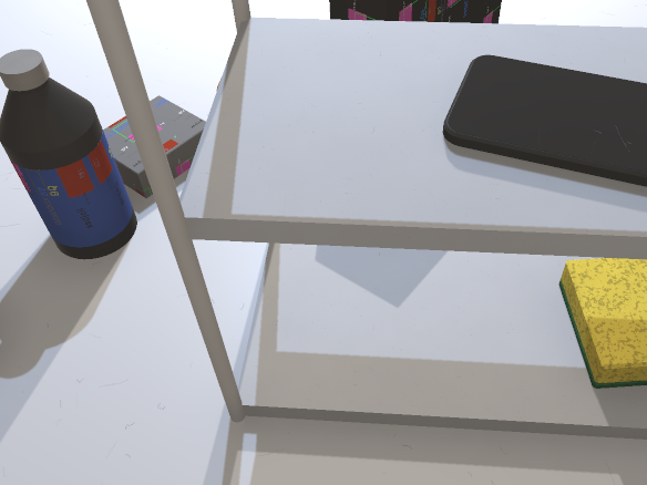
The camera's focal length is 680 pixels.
Is the bottle at pixel 63,160 nearer to the point the photo was taken from than the point at 465,12?
(A) No (B) Yes
B
Quick one: depth of the phone at pixel 617,130?
(A) 20.6 centimetres (B) 33.3 centimetres
B
What's the camera's distance to the sponge at pixel 623,323?
(A) 138.6 centimetres (B) 94.8 centimetres (C) 44.4 centimetres (D) 64.9 centimetres
C
How far into the scene is the point at 603,267, counting from the camera?
(A) 27.8 centimetres (B) 47.8 centimetres
B
Tell me: the point at 6,175 or the point at 507,403, which is nearer the camera?
(A) the point at 6,175 (B) the point at 507,403
B
I need the depth offset of the point at 331,391 relative to the point at 194,291, please.
(A) 5.3 centimetres (B) 10.1 centimetres
B
Between the sponge at pixel 623,323 and the phone at pixel 617,130, how far is it?
(A) 16.6 centimetres (B) 10.5 centimetres
A
